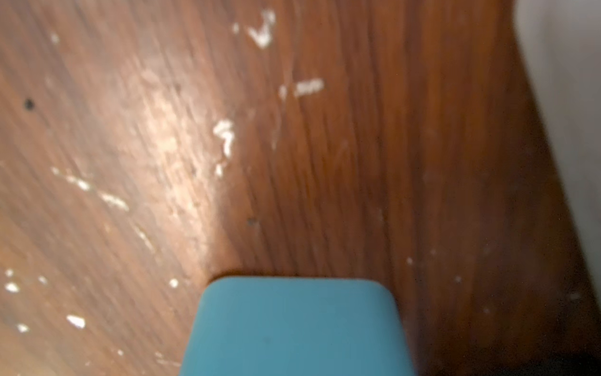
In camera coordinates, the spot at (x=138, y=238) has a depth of 7.4 centimetres.
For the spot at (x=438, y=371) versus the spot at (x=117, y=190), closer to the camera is the spot at (x=117, y=190).
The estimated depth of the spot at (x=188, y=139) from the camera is 5.8 centimetres.
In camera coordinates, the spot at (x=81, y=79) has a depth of 5.3 centimetres.
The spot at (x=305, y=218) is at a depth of 6.7 centimetres.
